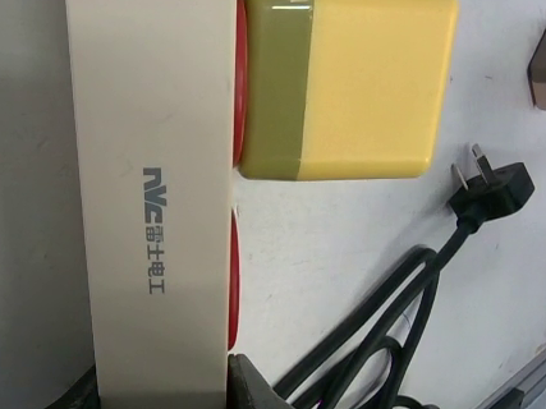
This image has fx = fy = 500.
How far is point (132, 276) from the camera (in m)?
0.097
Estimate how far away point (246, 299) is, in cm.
18.7
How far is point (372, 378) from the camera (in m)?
0.281
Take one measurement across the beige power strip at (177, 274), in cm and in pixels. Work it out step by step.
Real span ≈ 2.7 cm
Opposite edges: (88, 274), (228, 274)
Apparent span = 228 - 88 = 140 px
